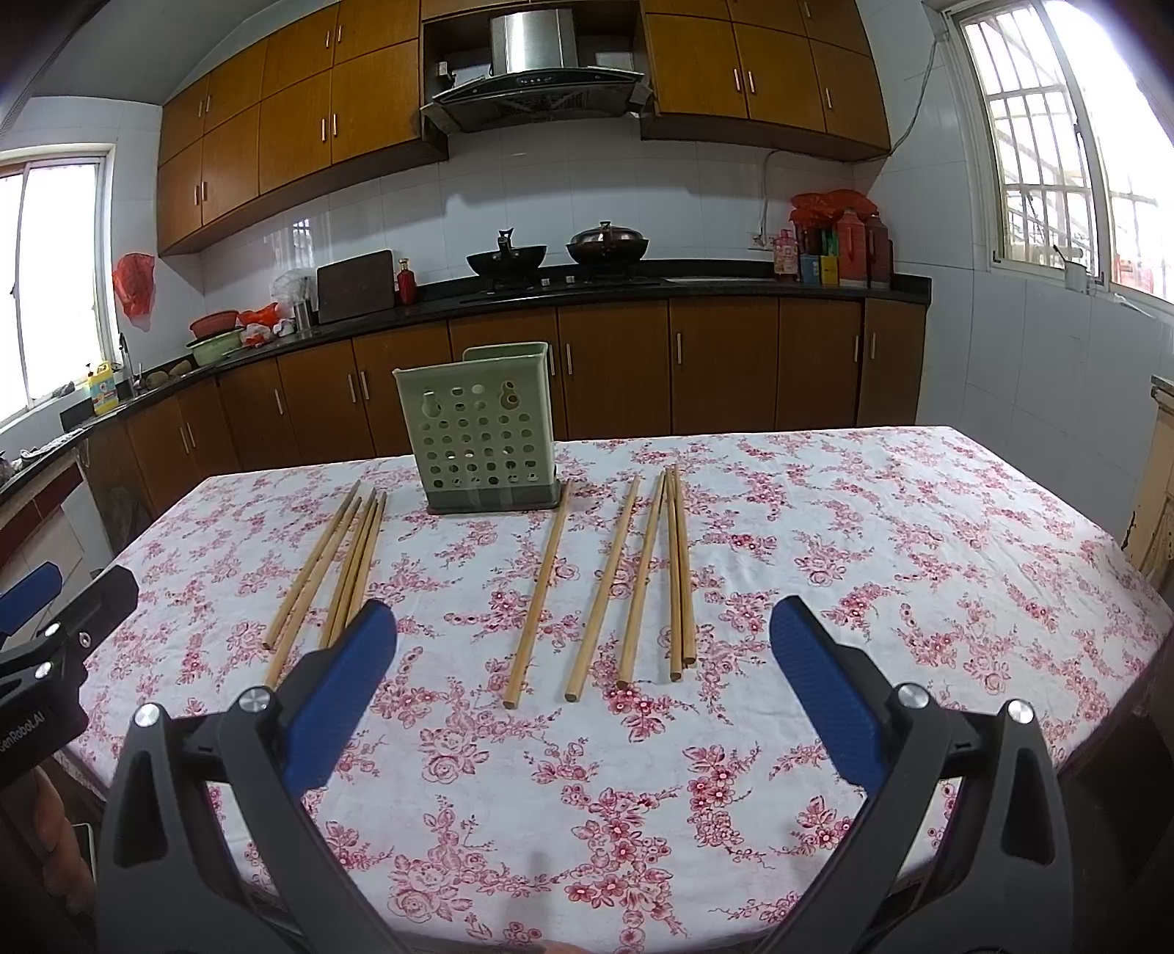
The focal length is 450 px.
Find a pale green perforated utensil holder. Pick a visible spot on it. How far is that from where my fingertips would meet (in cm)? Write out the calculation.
Where the fingertips would meet: at (588, 603), depth: about 12.9 cm
Pale green perforated utensil holder: at (478, 415), depth: about 38.0 cm
Ahead = object depth - fingertip depth = 38.0 - 12.9 = 25.1 cm
Right of the fingertips: about -9.3 cm
Down from the fingertips: about -9.1 cm
Distance = sqrt(ahead^2 + right^2 + down^2) = sqrt(25.1^2 + (-9.3)^2 + (-9.1)^2) = 28.3 cm
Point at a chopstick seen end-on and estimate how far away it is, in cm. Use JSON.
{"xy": [658, 492], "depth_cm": 42.5}
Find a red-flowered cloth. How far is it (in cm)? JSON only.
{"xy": [658, 813], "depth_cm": 16.1}
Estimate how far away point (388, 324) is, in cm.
144.2
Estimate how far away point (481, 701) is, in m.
0.23
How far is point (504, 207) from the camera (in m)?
1.77
